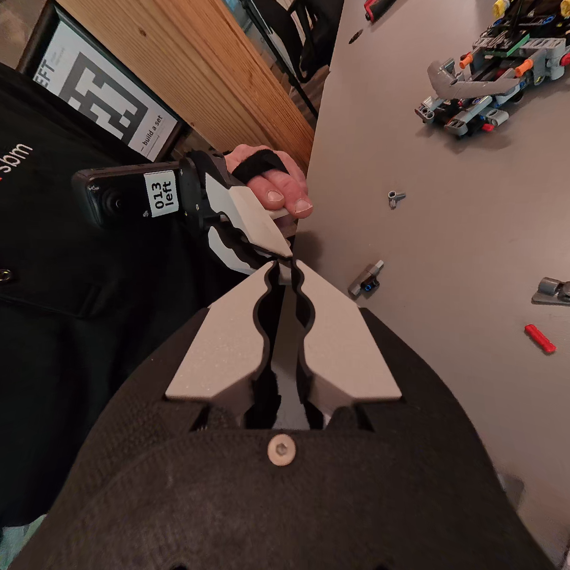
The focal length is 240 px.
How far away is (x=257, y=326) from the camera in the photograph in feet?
0.283

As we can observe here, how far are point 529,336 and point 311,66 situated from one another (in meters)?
2.097

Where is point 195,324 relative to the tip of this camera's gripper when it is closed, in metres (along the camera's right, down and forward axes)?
(-0.033, 0.029, -0.067)

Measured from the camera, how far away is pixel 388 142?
292 millimetres

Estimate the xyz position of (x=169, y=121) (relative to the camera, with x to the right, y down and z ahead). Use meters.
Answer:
(-0.324, -0.460, 0.674)

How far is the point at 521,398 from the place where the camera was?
12.7 cm

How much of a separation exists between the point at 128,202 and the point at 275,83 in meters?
0.611

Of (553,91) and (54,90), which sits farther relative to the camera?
(54,90)

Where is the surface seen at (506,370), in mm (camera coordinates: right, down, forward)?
(126, 48, 136)

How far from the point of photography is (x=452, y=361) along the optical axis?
6.07 inches

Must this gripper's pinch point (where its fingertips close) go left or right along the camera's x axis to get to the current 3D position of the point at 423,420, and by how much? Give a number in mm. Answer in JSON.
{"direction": "right", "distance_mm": 33}

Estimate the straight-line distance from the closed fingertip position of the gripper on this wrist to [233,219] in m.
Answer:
0.051

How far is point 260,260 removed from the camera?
16.8cm

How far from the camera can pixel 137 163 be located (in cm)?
33.9

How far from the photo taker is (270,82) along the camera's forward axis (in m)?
0.590

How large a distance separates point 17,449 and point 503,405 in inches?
12.80

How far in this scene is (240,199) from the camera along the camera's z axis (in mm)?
160

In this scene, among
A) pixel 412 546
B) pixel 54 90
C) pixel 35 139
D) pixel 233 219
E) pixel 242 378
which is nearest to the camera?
pixel 412 546

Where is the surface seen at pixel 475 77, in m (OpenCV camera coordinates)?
(0.183, -0.200, 0.230)

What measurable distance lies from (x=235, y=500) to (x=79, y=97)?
34.67 inches

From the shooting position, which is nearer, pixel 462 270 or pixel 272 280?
pixel 272 280

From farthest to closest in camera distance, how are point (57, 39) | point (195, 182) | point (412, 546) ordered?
1. point (57, 39)
2. point (195, 182)
3. point (412, 546)

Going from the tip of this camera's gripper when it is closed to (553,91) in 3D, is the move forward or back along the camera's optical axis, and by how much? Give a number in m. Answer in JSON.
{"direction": "forward", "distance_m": 0.033}

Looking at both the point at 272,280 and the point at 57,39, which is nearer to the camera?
the point at 272,280

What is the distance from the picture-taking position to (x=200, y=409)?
6.0 cm

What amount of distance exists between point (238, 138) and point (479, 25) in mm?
479

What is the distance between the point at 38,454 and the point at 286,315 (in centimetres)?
23.4
